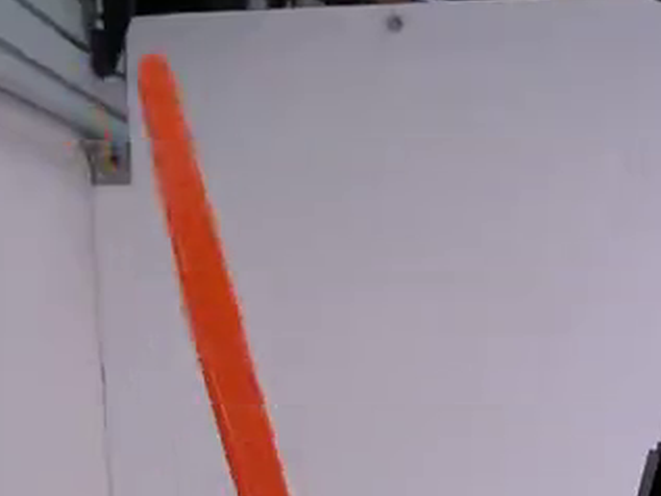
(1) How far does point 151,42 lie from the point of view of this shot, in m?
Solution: 0.804 metres
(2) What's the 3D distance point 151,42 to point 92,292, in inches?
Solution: 9.5 inches
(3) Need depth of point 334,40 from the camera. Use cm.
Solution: 79.4 centimetres
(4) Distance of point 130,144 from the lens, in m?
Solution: 0.798 metres
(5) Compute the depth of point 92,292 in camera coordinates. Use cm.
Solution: 78.4 centimetres
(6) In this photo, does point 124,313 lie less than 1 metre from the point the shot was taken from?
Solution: Yes
